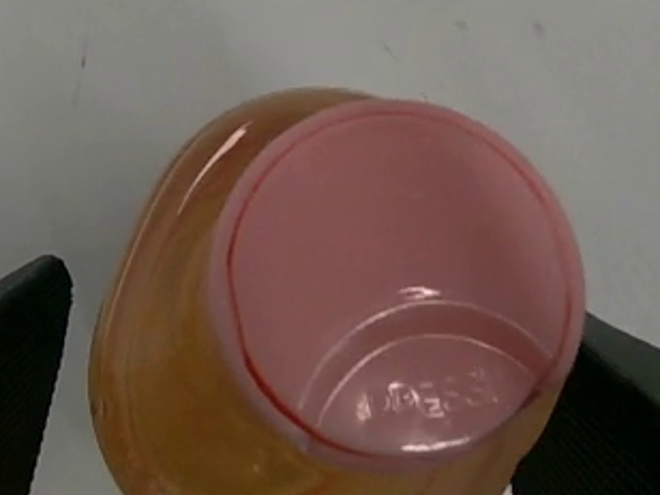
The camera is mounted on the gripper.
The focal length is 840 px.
Estimate depth: the orange bottle near column 208, row 457.
~10 centimeters
Estimate how far from the lens the surface at column 95, row 61 is.
~27 centimeters
Could you figure out which of the surface at column 3, row 260 and the surface at column 566, row 172 is farther away?
the surface at column 566, row 172
